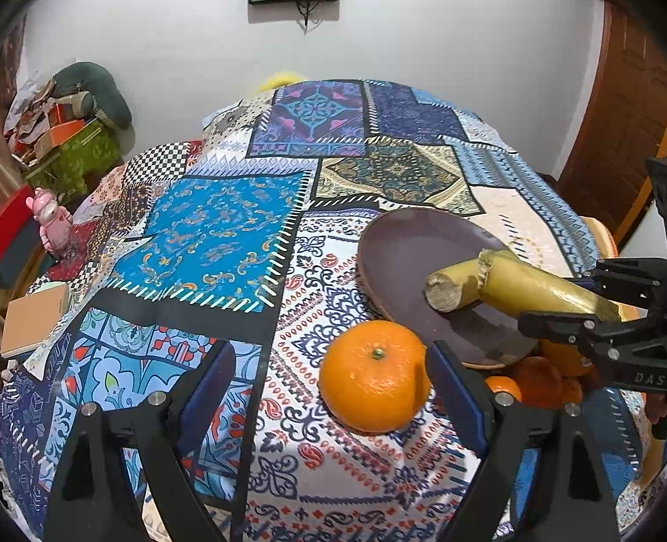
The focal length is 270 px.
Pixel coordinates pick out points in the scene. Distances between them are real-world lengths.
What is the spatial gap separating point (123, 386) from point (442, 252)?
31.1cm

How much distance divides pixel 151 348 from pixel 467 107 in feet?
5.68

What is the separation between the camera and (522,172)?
0.39 m

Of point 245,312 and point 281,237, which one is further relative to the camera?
point 281,237

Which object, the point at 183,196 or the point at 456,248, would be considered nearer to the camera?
the point at 456,248

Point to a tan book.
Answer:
(32,320)

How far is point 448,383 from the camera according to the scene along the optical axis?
0.282 feet

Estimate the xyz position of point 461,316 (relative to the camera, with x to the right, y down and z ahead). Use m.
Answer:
(0.106, 0.038, 0.204)

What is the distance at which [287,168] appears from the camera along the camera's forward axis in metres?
0.39

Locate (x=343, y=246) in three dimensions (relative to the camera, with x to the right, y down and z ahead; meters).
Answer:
(0.009, -0.023, 0.253)

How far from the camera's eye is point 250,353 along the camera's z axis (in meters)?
0.18

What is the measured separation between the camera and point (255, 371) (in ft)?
0.55

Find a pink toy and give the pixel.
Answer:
(50, 219)

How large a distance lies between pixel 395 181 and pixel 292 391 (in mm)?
309

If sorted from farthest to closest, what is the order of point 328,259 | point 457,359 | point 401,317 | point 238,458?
point 328,259 → point 401,317 → point 238,458 → point 457,359

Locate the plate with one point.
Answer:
[401, 250]

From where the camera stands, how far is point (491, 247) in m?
0.27

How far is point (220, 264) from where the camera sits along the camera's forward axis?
0.763 feet

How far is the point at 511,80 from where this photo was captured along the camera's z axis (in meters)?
1.04

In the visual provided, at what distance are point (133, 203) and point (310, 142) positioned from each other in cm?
56.4

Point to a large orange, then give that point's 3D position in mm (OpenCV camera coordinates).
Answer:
[374,375], at (21, 53, 128)
